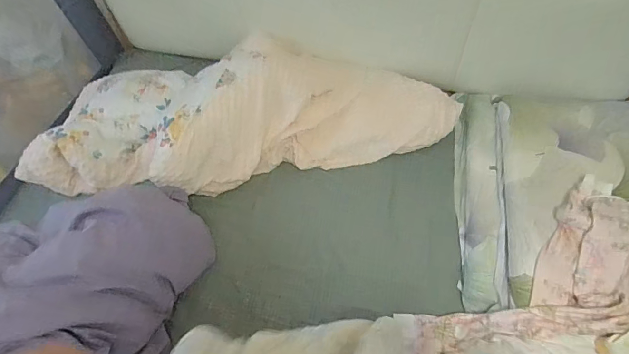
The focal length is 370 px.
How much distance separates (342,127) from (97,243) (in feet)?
2.25

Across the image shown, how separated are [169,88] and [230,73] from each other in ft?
0.82

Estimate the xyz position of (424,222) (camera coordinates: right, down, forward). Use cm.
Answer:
(30.5, 12.7, 101.2)

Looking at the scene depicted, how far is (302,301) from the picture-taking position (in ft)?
3.10

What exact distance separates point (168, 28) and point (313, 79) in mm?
728

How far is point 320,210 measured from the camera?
3.464 feet

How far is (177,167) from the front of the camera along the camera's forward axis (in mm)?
989

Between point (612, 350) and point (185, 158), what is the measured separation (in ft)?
3.43

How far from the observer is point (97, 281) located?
0.78 metres

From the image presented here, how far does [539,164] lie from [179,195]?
0.99 m

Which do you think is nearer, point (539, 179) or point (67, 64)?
point (539, 179)

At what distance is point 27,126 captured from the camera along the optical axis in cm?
140.6

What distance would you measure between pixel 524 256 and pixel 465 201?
0.23 m

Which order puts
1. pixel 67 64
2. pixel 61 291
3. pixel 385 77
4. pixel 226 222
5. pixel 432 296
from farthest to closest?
pixel 67 64 → pixel 385 77 → pixel 226 222 → pixel 432 296 → pixel 61 291

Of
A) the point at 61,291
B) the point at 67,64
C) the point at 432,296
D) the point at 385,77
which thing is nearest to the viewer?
the point at 61,291

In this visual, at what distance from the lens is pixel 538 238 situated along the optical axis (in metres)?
0.85

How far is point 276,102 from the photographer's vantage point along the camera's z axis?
1075 mm

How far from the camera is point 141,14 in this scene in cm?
140.6

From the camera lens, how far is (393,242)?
1.00 m

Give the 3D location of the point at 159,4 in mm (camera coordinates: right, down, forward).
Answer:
(-569, -633, 1379)

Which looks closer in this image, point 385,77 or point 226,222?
point 226,222

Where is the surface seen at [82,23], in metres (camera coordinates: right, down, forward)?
(-0.821, -0.545, 1.345)
